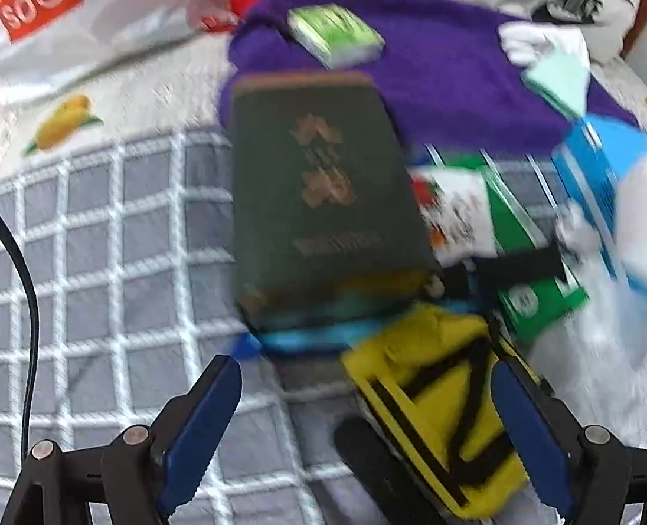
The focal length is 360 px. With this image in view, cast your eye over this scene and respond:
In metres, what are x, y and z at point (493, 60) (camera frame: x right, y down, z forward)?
(0.167, -0.208, 0.298)

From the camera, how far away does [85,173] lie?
0.20 m

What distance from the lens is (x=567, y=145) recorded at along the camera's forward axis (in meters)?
0.22

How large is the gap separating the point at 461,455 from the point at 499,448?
0.02m

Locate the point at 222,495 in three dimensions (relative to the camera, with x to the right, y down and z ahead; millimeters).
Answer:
(-49, 106, 137)

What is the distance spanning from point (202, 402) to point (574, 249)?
229mm

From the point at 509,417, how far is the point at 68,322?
220mm

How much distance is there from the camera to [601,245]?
0.19 m

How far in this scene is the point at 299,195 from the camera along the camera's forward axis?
0.457ft

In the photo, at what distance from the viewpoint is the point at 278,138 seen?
0.15m

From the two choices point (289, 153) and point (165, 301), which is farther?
point (165, 301)

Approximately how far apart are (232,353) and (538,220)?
8.34 inches

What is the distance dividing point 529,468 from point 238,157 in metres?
0.15

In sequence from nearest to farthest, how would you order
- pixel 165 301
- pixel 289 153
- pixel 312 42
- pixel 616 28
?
pixel 289 153 < pixel 165 301 < pixel 312 42 < pixel 616 28

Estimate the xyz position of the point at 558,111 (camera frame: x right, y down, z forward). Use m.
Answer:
(0.218, -0.146, 0.268)

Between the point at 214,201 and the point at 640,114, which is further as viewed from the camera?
the point at 640,114

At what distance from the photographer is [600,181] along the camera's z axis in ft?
0.62

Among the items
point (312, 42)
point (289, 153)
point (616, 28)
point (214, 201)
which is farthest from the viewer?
point (616, 28)

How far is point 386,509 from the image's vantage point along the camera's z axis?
5.41 inches

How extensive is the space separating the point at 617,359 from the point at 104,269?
1.015 feet

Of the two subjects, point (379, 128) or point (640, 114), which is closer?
point (379, 128)

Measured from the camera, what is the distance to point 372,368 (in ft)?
0.51

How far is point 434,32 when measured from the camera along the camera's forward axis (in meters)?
0.31
